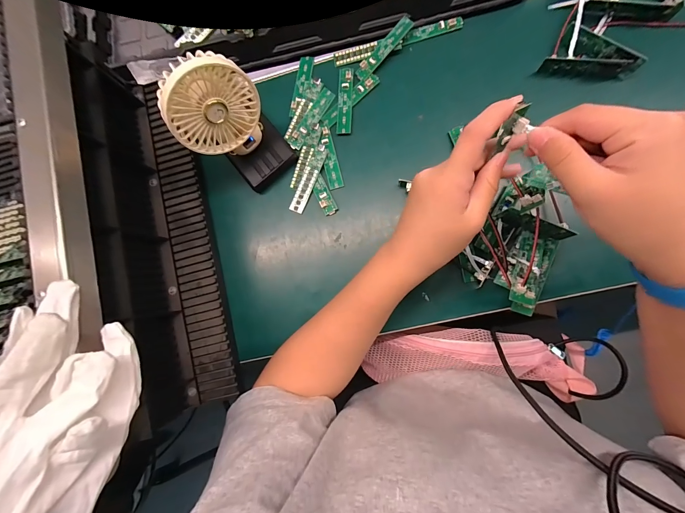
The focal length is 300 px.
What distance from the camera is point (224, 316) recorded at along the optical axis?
1.135 ft

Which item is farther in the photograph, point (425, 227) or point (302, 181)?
point (302, 181)

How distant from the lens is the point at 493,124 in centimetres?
19.0

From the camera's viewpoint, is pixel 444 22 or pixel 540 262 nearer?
pixel 540 262

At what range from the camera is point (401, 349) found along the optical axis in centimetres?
37.6

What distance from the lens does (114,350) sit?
20.1cm

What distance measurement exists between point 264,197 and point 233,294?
0.13 m

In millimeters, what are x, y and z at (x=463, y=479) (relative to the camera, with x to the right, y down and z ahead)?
(85, 156, 208)

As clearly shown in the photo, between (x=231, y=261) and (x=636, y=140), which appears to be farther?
(x=231, y=261)

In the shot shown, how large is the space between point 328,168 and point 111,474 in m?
0.33

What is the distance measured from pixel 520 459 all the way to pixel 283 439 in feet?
0.59

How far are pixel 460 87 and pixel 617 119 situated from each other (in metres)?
0.24

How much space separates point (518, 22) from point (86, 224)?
1.635 ft

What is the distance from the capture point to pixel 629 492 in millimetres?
190

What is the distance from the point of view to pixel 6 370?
0.550 feet

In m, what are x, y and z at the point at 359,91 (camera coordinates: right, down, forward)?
(0.021, -0.202, 0.365)

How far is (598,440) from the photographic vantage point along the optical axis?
0.25m

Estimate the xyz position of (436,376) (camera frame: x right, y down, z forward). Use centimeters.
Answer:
(11.5, 14.7, 36.4)

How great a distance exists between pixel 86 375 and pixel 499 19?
535 mm

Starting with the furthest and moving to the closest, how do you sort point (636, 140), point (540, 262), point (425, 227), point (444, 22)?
point (444, 22) > point (540, 262) > point (425, 227) > point (636, 140)

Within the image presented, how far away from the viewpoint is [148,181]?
0.36 metres

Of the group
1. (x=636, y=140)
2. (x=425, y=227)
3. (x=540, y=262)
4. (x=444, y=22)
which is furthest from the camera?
(x=444, y=22)

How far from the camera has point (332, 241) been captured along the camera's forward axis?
35.5cm
